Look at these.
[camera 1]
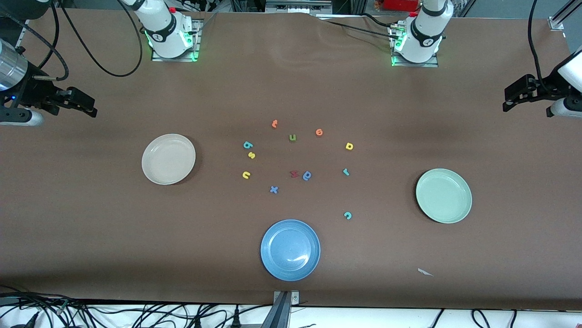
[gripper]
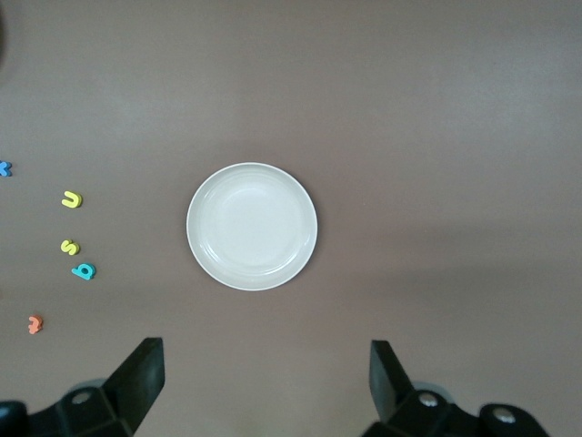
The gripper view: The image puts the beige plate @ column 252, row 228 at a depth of 21.9 inches.
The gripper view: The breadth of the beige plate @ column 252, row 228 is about 8.0 inches.
